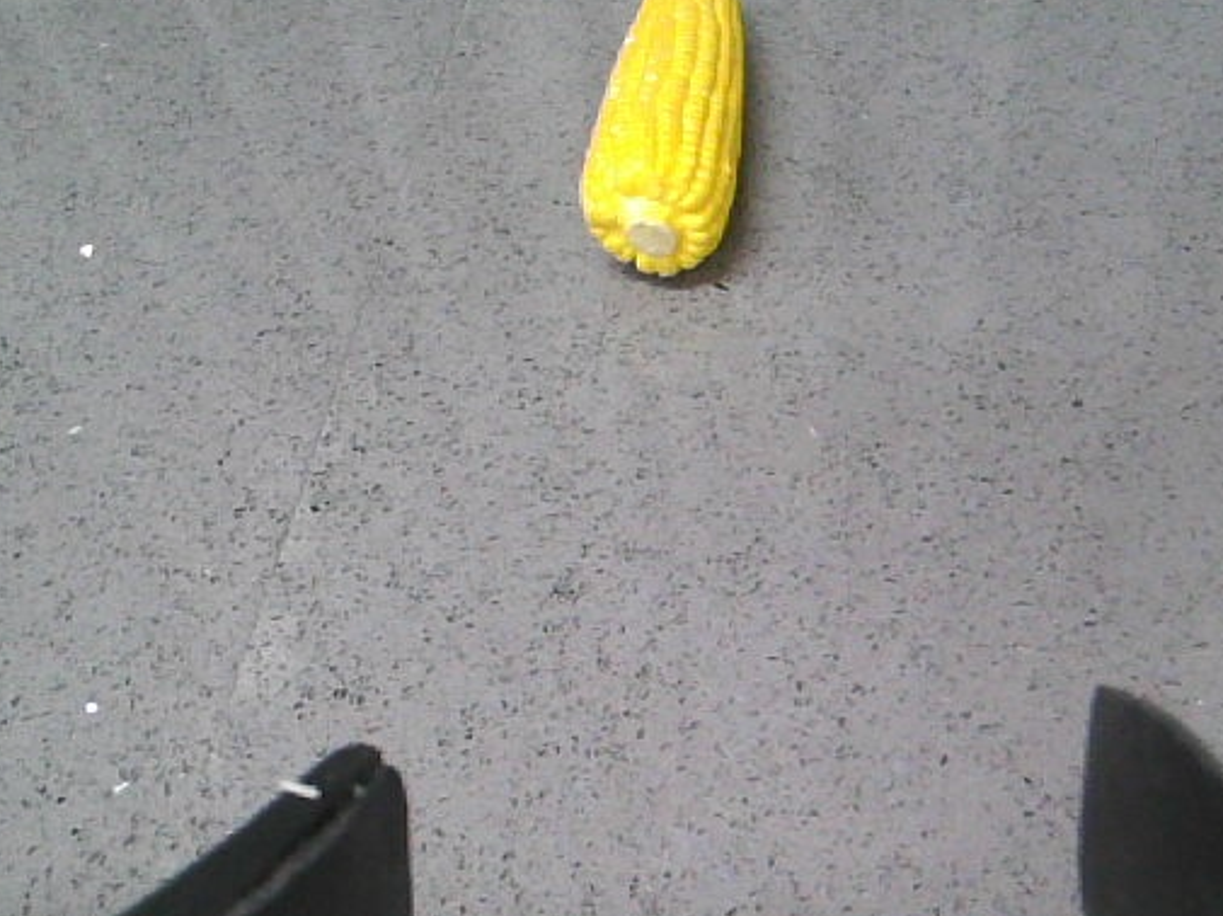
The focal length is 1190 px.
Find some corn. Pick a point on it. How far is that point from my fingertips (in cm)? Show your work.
Where the fingertips would meet: pixel (759, 825), depth ≈ 11.7 cm
Corn: pixel (657, 180), depth ≈ 38.8 cm
Ahead = object depth - fingertip depth = 38.8 - 11.7 = 27.1 cm
Right of the fingertips ≈ -2.6 cm
Down from the fingertips ≈ -13.5 cm
Straight-line distance = sqrt(ahead^2 + right^2 + down^2) = sqrt(27.1^2 + (-2.6)^2 + (-13.5)^2) = 30.4 cm
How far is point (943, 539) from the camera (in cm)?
34.4
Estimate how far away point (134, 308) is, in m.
0.42
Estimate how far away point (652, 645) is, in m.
0.32
